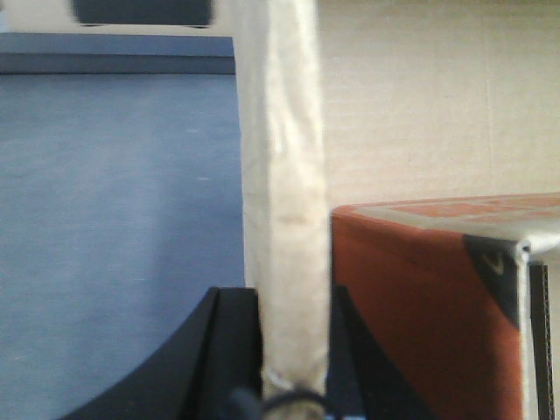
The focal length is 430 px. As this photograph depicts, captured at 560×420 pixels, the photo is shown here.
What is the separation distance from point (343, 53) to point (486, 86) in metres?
0.10

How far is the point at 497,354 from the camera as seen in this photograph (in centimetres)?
10.4

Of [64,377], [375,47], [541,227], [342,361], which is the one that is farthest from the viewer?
[64,377]

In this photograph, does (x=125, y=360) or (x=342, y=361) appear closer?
(x=342, y=361)

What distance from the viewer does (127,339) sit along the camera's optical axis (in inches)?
19.60

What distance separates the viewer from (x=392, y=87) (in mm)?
259

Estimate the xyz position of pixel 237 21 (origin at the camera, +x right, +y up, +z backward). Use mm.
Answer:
(-11, 56, -145)

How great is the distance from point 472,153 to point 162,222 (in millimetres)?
438

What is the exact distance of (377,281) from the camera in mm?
157

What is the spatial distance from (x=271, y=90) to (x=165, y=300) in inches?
19.23

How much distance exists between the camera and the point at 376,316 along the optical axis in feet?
0.53

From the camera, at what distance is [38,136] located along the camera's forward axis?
682mm

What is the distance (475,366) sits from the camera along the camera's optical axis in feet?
0.37

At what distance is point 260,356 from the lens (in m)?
0.09

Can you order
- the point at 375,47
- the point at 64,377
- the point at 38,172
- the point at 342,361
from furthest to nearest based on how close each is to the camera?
1. the point at 38,172
2. the point at 64,377
3. the point at 375,47
4. the point at 342,361

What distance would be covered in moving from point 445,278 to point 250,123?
7.1 cm

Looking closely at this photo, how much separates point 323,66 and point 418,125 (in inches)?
2.64

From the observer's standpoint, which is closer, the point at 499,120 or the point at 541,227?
the point at 541,227

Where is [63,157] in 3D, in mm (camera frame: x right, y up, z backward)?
(-313, 51, -664)

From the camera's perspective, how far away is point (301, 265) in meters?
0.08

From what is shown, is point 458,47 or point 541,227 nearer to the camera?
point 541,227

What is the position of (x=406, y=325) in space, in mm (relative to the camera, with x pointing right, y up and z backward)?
(45, -44, -143)

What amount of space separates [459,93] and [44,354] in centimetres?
48.0
